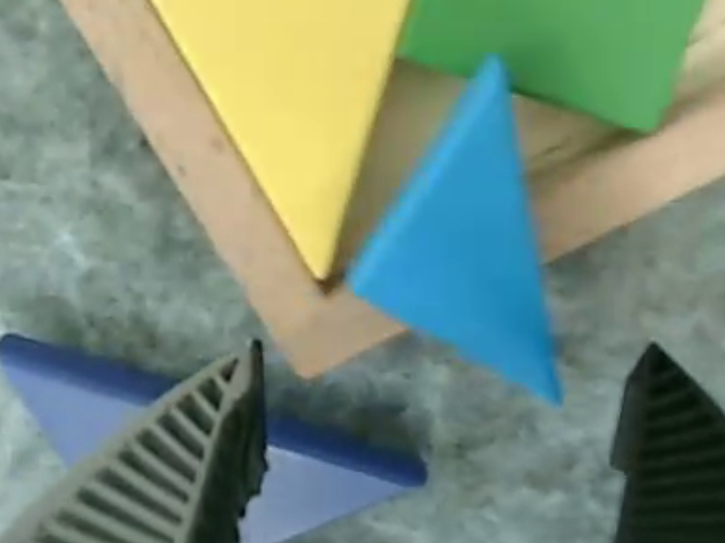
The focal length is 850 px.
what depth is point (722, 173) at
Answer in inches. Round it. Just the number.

4

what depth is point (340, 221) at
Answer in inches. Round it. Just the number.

4

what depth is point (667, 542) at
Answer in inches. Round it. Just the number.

3

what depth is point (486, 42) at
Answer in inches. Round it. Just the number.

4

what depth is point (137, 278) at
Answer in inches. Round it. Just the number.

5

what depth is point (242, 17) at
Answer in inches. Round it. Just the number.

4

